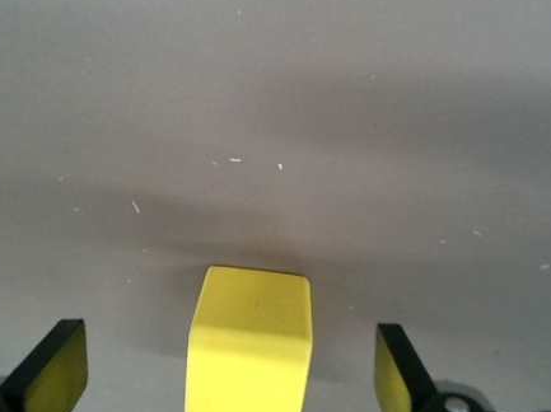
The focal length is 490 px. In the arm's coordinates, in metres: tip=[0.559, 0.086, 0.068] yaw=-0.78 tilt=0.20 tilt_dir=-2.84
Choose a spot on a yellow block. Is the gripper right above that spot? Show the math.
Yellow block: at (252, 326)
Spot straight below the gripper: (257, 238)
Offset right in the picture ≈ 0.002 m
Offset up in the picture ≈ -0.018 m
Picture right, in the arm's axes = (cos(yaw), sin(yaw)) = (cos(-0.78), sin(-0.78)) = (0.711, -0.703)
Picture up, in the arm's axes = (-sin(yaw), cos(yaw)) = (0.703, 0.711)
Move = offset right * picture right + offset up * picture up = 0.002 * (0.711, -0.703) + (-0.018) * (0.703, 0.711) = (-0.011, -0.014) m
Target = tip + move = (0.559, 0.086) + (-0.011, -0.014) = (0.548, 0.072) m
Distance to move = sqrt((-0.011)^2 + (-0.014)^2) = 0.018 m
Lined up (within 0.02 m)? 0.018 < 0.02, so yes
